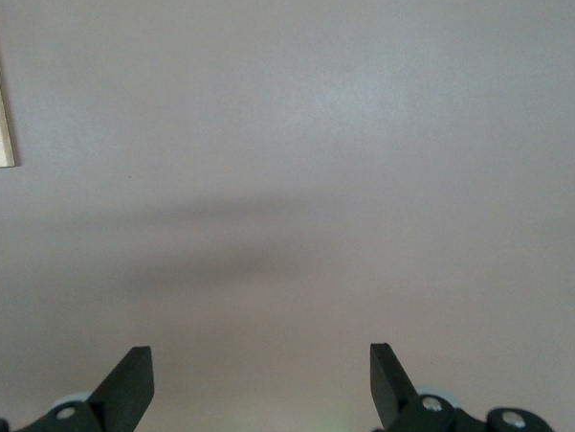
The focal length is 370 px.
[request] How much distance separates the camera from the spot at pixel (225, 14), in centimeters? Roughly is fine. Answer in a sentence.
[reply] I'd estimate 54 cm.
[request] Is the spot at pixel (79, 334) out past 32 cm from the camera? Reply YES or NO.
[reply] YES
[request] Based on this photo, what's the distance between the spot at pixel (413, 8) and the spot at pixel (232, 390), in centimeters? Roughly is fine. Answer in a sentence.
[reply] It comes to 69 cm.
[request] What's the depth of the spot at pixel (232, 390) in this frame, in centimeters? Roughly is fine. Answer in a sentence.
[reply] It's about 67 cm away.
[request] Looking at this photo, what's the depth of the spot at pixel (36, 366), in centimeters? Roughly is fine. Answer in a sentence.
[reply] I'd say 67 cm.
